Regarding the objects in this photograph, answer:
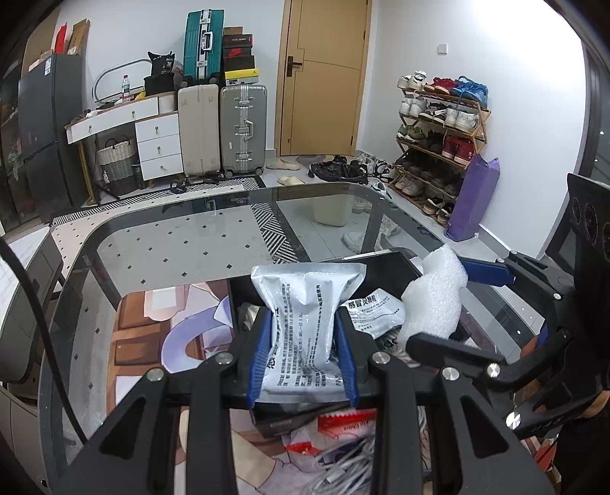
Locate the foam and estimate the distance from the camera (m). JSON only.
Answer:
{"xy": [434, 301], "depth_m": 0.120}

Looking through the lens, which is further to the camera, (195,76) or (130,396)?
(195,76)

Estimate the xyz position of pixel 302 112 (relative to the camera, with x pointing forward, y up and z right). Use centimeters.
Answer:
(200.2, 138.7, -2.0)

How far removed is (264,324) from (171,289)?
0.21m

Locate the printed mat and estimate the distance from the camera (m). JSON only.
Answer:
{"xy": [152, 335], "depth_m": 0.201}

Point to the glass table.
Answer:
(183,248)

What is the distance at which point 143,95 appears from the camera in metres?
1.07

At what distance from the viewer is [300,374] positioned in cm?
10.0

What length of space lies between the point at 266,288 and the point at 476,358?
0.11 metres

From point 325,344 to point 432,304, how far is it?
0.223ft

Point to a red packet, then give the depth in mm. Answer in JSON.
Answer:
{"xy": [342, 425], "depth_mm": 107}

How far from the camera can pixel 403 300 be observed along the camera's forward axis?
5.27 inches

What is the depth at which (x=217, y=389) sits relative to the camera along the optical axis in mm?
61

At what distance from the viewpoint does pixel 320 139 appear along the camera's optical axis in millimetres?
2255

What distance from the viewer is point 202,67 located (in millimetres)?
1121

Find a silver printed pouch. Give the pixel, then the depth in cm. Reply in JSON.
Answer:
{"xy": [305, 316], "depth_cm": 10.9}

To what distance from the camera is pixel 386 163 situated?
1.86 m

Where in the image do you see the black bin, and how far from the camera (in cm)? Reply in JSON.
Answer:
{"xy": [384, 265], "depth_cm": 23.4}

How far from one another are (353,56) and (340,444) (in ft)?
8.92

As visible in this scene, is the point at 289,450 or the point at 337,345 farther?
the point at 289,450

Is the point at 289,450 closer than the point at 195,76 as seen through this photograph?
Yes

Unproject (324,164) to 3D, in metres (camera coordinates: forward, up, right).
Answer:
(1.184, 0.475, 0.109)

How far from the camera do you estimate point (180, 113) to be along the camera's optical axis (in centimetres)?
125.2
